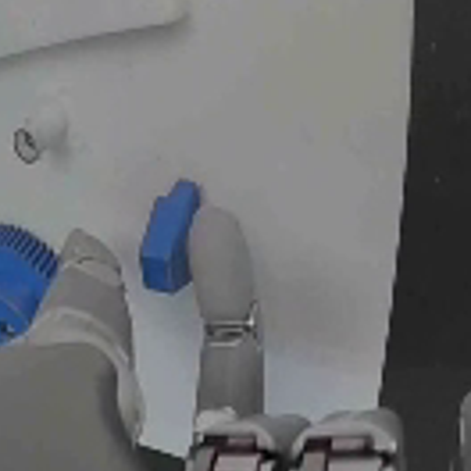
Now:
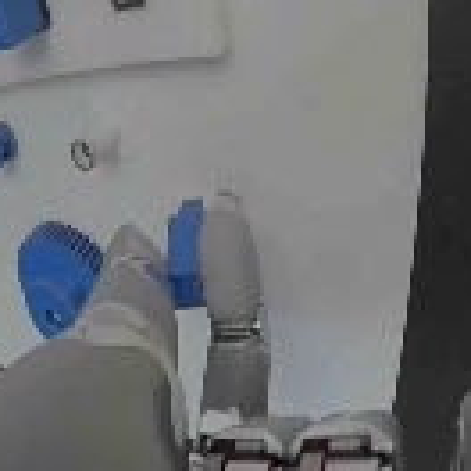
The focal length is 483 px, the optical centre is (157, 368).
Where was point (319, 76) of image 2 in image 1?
[289, 40]
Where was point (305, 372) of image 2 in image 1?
[288, 368]
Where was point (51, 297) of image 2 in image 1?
[2, 307]
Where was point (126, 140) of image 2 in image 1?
[75, 128]
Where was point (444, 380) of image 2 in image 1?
[433, 374]
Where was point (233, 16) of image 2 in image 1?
out of view
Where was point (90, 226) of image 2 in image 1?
[41, 227]
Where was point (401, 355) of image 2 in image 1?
[385, 350]
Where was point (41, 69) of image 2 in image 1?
out of view
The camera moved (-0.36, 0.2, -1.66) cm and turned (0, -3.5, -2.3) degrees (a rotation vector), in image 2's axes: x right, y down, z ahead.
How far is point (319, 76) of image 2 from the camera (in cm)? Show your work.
Same point in image 1: (289, 40)
Lens distortion: too large to triangulate
Depth by eye ~ 11.3 cm
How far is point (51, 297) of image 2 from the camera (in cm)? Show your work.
Same point in image 1: (2, 307)
Lens distortion: too large to triangulate
Depth by eye ~ 21.0 cm
